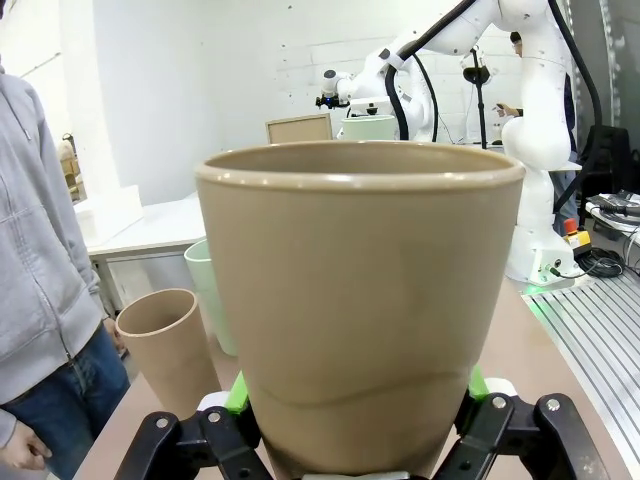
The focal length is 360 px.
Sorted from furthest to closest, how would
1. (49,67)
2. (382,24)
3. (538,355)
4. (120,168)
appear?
1. (382,24)
2. (49,67)
3. (120,168)
4. (538,355)

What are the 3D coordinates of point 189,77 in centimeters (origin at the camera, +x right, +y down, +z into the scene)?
(-111.1, -142.8, 270.0)

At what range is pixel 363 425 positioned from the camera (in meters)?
0.076

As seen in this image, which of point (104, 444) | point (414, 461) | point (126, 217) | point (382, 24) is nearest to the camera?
point (414, 461)

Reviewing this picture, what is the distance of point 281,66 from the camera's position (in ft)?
10.931

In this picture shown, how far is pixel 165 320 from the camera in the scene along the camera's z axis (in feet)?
1.191

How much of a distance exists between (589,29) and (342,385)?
15.069 ft

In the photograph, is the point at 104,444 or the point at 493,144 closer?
the point at 104,444

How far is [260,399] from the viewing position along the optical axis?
0.282 feet

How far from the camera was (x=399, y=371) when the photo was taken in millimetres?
69

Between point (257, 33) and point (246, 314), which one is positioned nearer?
point (246, 314)

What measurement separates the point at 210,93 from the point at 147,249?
8.519 feet

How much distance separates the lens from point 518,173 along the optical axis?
0.061 meters

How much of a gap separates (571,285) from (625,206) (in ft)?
1.367

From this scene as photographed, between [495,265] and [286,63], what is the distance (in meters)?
3.759

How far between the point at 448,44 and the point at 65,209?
2.813 ft

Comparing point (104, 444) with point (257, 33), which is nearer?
point (104, 444)

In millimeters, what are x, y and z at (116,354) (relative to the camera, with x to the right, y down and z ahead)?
(-455, 240, 695)

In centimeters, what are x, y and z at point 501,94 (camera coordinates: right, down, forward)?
(183.8, -155.0, 316.0)

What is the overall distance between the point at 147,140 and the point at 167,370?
213.9 cm

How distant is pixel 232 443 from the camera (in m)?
0.083

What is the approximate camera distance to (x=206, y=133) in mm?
3025

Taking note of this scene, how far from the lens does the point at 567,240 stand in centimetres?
85.4
